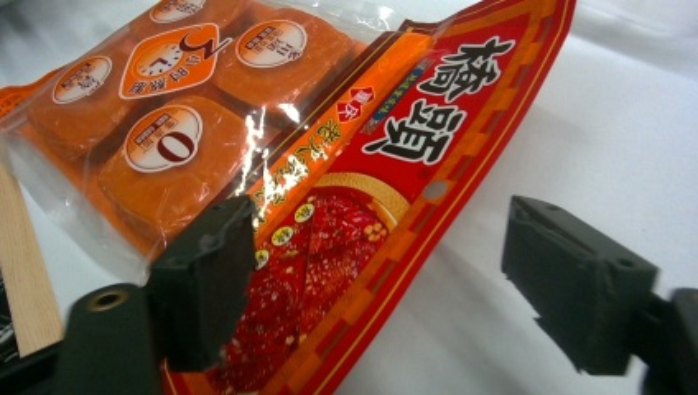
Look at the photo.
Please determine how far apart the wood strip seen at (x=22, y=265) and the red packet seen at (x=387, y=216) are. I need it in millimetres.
170 mm or so.
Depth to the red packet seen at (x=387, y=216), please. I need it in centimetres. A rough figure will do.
Somewhere near 12 cm.
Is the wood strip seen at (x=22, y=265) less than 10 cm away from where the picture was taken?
no
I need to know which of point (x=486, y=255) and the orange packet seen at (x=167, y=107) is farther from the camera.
The orange packet seen at (x=167, y=107), it's more distant.
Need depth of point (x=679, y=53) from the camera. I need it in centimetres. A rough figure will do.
Around 16 cm.
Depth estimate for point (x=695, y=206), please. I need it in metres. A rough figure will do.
That's 0.13 m.
